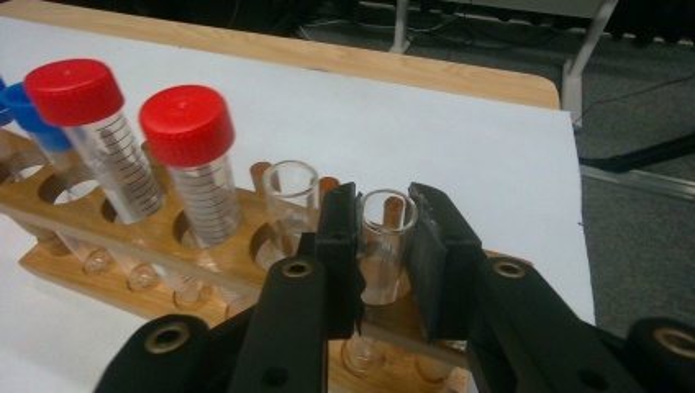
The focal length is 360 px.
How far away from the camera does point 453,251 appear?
0.073 m

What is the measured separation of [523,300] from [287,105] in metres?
0.285

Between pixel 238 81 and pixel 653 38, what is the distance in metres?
2.115

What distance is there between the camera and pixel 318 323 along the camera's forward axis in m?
0.056

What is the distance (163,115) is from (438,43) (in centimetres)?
186.9

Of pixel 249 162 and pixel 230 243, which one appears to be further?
pixel 249 162

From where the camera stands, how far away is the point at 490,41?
1744mm

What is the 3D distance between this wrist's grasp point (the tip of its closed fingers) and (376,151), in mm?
165

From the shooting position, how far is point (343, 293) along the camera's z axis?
7.9cm

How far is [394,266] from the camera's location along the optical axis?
0.089m

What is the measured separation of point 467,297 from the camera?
7.6cm

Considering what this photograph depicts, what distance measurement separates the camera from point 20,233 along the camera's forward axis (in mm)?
226

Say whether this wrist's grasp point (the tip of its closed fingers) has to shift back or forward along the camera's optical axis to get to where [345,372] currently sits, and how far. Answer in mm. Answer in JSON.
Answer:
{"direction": "forward", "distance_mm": 42}

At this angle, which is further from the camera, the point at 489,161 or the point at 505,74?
the point at 505,74

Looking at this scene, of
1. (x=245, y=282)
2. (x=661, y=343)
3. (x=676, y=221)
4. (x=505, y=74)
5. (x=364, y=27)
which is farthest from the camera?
(x=364, y=27)

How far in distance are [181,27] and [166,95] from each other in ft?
1.575

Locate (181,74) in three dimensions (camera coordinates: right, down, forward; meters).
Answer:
(-0.166, -0.122, 0.356)

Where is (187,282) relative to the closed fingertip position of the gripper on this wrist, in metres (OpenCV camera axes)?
(-0.082, 0.033, 0.052)

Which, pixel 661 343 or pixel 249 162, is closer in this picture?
pixel 661 343

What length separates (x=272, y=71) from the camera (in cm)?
35.7

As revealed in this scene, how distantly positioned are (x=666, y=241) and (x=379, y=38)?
143.1 cm

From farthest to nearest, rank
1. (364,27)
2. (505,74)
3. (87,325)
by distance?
(364,27), (505,74), (87,325)

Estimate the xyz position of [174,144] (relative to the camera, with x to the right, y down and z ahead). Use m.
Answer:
(-0.040, -0.012, 0.083)

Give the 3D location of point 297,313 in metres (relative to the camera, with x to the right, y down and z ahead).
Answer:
(-0.008, 0.019, 0.058)

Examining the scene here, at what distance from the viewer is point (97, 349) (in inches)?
6.93

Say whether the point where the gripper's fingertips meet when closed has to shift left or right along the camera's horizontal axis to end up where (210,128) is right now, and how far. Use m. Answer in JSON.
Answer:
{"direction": "left", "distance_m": 0.041}

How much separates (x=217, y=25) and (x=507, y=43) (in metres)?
1.352
